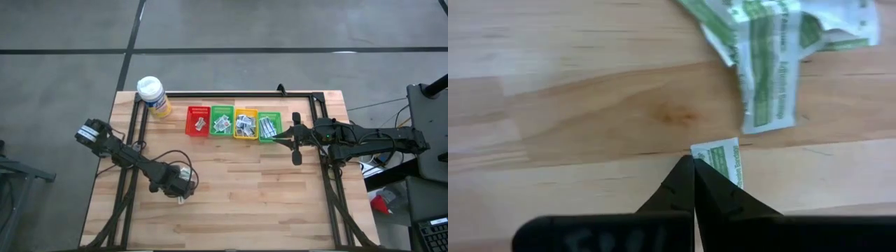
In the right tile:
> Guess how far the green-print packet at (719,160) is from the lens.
Approximately 10.6 centimetres
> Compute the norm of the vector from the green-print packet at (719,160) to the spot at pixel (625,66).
Approximately 5.9 centimetres
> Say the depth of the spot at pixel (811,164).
Approximately 11.1 centimetres
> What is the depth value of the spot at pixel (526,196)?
Approximately 11.2 centimetres
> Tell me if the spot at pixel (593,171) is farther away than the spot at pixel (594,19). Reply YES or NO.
YES
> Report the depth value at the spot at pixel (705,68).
Approximately 8.7 centimetres
